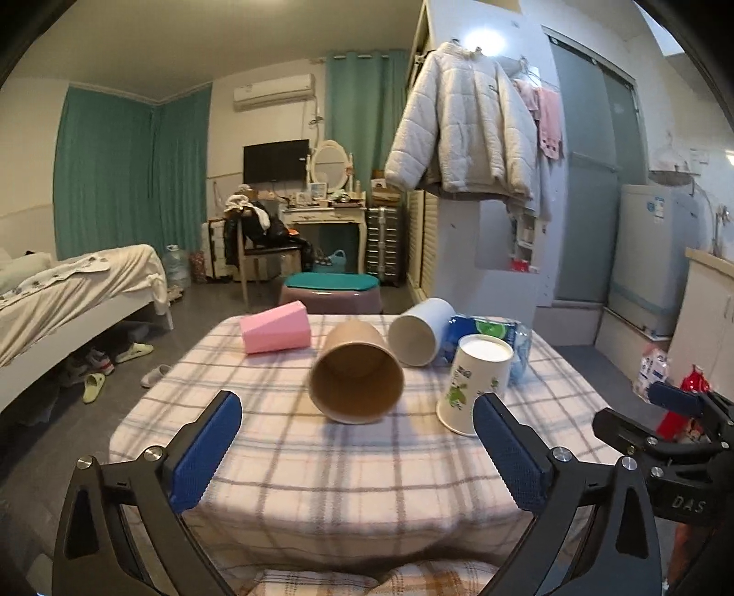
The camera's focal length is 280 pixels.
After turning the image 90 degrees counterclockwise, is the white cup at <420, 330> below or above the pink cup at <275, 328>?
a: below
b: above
b
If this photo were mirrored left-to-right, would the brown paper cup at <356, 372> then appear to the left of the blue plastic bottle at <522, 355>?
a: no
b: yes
a
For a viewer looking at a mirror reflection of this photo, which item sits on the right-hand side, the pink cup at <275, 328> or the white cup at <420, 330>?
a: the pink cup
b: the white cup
a
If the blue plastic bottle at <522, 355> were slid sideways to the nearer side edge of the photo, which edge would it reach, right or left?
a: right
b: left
a
